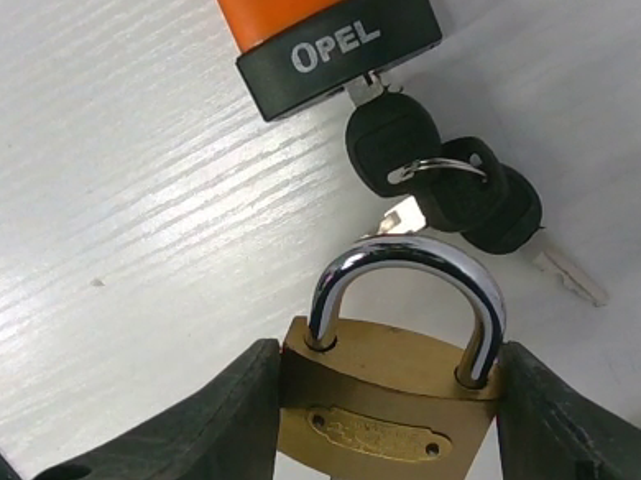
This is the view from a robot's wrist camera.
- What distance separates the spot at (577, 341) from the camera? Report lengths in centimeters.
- 17.8cm.
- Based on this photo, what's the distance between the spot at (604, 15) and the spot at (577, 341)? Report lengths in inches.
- 3.5in.
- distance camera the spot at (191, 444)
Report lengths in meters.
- 0.088m.
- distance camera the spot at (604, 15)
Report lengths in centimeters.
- 15.3cm.
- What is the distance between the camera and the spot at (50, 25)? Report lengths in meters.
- 0.175m.
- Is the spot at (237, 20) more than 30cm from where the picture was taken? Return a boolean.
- False
